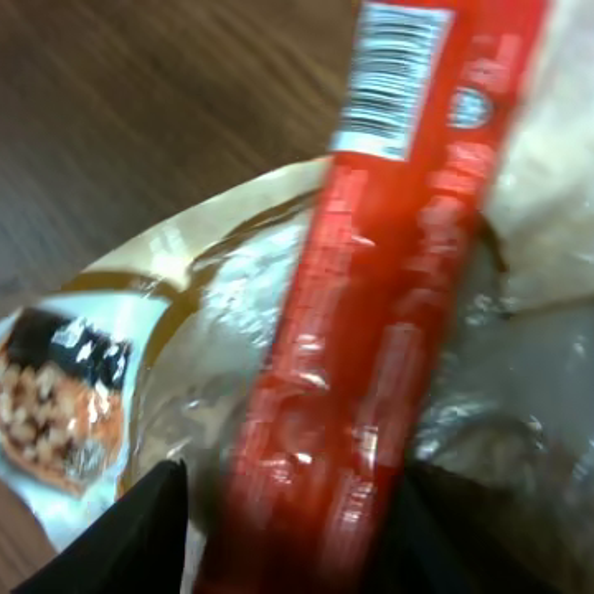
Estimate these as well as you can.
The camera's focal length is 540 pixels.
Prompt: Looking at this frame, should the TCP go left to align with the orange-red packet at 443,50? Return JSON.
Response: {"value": false}

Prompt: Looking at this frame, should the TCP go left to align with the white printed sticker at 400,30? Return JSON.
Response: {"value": false}

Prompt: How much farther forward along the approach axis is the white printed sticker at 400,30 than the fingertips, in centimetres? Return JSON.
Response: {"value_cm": 3.8}

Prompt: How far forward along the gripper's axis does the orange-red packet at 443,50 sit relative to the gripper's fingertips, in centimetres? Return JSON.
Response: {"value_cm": 3.4}

